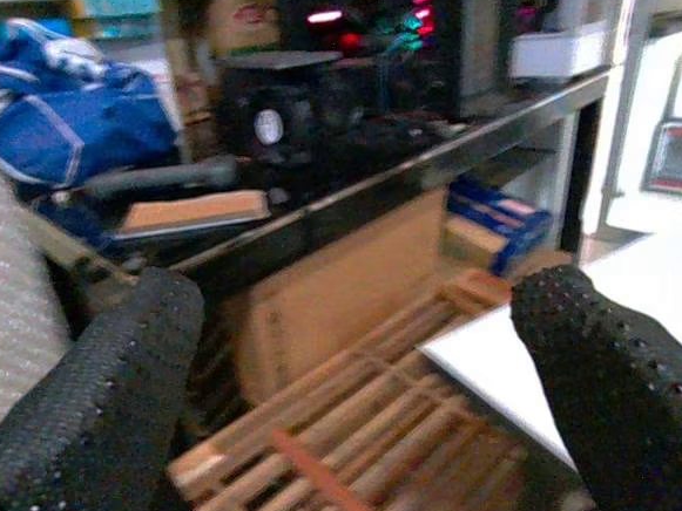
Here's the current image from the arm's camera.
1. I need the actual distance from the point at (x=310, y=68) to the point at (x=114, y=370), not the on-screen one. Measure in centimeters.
They're about 78.4 cm apart.
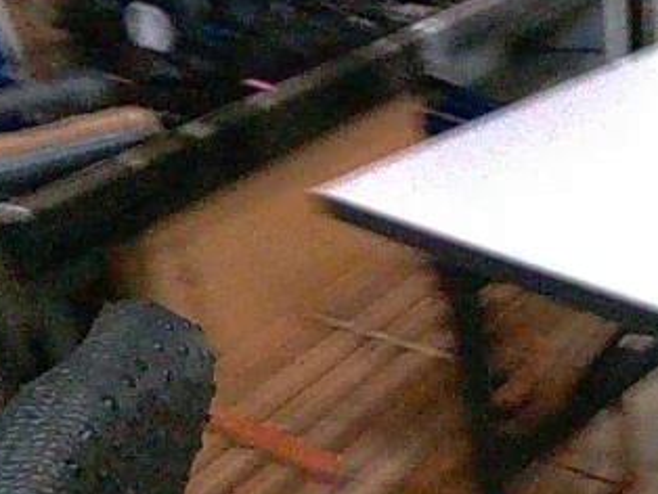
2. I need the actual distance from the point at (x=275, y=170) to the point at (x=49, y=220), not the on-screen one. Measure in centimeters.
They're about 24.7 cm apart.
